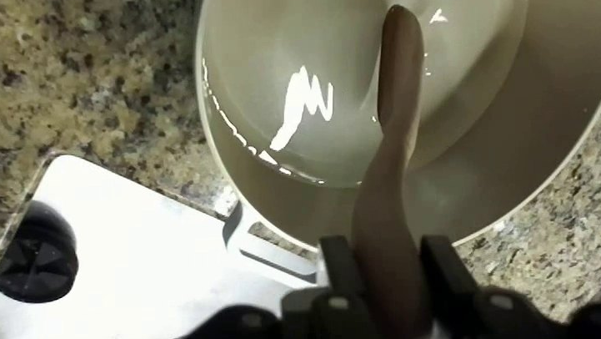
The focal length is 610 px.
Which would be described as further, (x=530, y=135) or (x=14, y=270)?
(x=14, y=270)

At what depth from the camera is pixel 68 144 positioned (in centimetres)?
40.3

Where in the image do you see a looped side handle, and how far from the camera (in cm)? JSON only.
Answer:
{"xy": [240, 229], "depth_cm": 34.5}

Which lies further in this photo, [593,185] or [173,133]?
[593,185]

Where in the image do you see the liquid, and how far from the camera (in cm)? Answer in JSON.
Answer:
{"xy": [317, 27], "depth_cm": 41.0}

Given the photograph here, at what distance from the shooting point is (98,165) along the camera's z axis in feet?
1.367

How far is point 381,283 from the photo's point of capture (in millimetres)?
151

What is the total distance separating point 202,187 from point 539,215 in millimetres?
305

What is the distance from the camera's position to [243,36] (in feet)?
1.291

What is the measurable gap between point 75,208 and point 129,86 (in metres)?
0.239

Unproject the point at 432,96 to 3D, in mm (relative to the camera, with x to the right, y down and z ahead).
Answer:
(95, -52, 451)

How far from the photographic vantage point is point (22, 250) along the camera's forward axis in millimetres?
569

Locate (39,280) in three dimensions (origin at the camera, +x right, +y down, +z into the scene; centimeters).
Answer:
(-25.7, 11.0, 58.7)

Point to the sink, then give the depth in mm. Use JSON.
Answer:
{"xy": [142, 255], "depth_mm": 634}

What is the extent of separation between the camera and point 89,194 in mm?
590

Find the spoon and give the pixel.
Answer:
[385,170]

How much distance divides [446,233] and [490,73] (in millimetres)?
125

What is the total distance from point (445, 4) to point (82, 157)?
0.264 meters

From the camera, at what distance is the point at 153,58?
0.396 meters

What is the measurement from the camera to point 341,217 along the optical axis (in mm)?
408

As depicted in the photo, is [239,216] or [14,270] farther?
[14,270]
